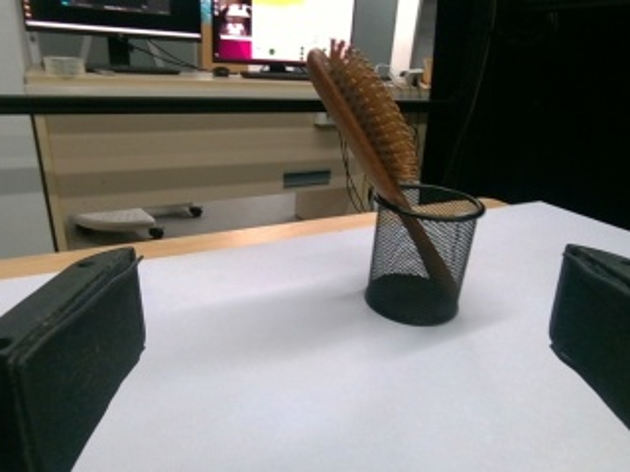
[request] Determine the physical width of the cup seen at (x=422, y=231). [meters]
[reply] Roughly 0.073 meters
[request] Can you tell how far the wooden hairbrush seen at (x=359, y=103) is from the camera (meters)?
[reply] Roughly 0.299 meters
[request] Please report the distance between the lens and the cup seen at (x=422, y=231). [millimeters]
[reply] Roughly 321 millimeters
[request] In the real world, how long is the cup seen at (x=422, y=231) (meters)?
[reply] Roughly 0.125 meters
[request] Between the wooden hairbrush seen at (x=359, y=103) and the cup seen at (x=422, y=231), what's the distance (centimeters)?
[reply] Roughly 10.5 centimeters
